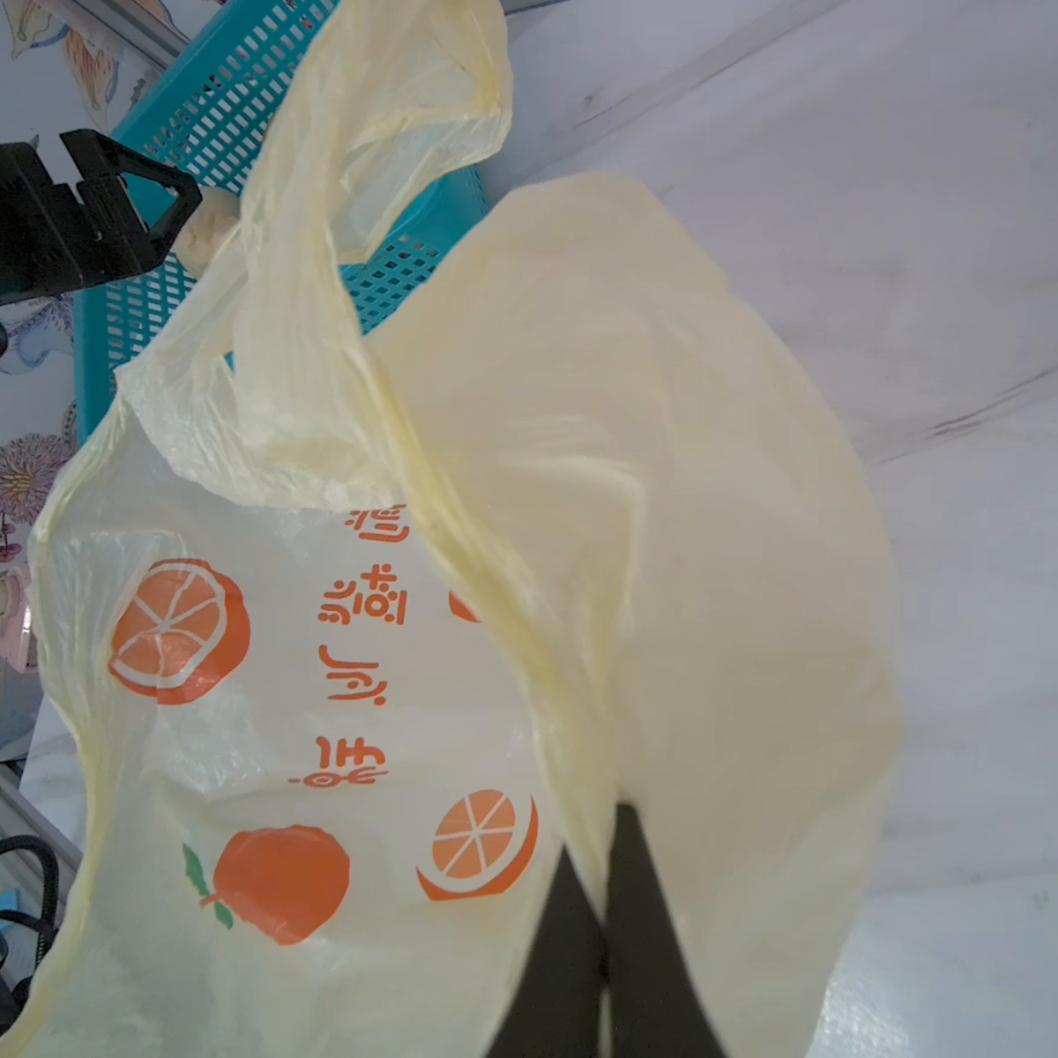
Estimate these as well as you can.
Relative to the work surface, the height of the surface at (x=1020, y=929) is 0.0 centimetres.
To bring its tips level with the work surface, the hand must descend 21.6 centimetres.
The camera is 30.8 centimetres above the work surface.
